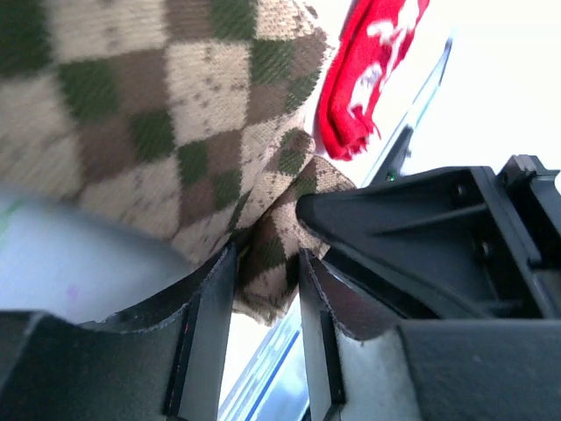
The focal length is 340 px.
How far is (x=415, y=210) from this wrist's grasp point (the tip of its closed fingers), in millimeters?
69

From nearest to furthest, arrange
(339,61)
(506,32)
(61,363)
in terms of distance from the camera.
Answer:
1. (61,363)
2. (339,61)
3. (506,32)

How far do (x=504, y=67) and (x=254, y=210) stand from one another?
0.55 meters

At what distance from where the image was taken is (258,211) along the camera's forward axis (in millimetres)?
145

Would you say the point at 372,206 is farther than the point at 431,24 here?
No

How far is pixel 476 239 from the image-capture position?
0.14m

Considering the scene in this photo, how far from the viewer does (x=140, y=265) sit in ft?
0.37

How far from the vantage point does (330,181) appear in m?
0.16

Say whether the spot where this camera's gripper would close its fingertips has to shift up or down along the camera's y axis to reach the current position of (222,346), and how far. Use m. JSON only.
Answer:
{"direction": "down", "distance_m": 0.029}

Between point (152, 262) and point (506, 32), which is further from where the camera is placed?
point (506, 32)

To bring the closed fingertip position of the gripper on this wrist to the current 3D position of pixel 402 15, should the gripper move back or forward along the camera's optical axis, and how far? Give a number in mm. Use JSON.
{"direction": "forward", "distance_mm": 41}

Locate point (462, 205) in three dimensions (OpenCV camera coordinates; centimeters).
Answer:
(7.9, -0.3, 14.8)

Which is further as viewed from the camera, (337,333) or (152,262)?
(152,262)

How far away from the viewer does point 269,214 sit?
0.15m

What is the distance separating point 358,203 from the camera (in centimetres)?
15.4

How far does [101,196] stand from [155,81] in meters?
0.03

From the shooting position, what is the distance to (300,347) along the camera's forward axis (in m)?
0.38

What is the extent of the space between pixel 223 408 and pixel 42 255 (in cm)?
21.3

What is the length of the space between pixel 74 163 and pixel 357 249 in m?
0.10

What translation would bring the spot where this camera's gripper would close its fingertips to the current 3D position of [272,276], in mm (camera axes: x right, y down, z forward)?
(3, 8, -10)

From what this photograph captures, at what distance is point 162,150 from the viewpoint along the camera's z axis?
0.09 m

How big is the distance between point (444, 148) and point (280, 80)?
663 mm

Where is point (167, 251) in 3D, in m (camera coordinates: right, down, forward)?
(-0.040, 0.014, 0.123)

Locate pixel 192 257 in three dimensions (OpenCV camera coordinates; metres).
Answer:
(-0.033, 0.017, 0.130)

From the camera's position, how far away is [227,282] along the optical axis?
12.9cm

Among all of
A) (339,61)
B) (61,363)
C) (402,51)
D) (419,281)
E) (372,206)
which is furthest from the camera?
(402,51)

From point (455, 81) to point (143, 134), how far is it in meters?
0.61
